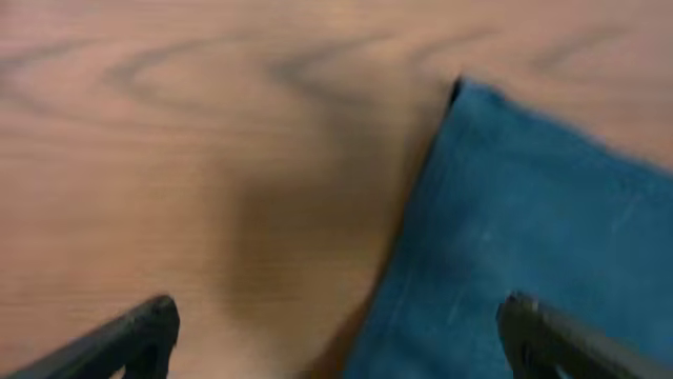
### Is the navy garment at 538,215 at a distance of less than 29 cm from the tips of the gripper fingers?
Yes.

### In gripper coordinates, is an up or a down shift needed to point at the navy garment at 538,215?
Down.

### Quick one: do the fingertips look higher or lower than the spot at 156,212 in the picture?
Lower.

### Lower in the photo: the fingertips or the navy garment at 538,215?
The fingertips.

